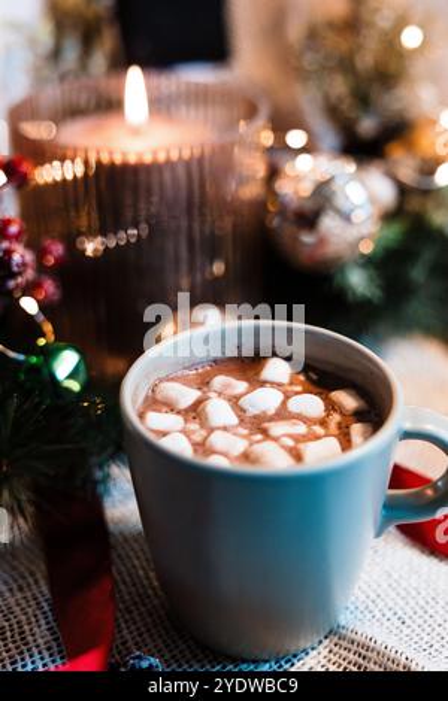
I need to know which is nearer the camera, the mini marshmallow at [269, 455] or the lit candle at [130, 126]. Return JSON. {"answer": "mini marshmallow"}
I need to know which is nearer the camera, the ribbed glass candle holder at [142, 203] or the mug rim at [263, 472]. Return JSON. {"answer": "mug rim"}
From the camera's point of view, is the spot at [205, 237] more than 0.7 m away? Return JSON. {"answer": false}
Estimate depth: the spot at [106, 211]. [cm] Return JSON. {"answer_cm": 49.2}
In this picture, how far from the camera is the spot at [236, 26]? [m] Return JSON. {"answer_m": 0.638}
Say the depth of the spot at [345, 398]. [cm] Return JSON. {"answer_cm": 41.4}
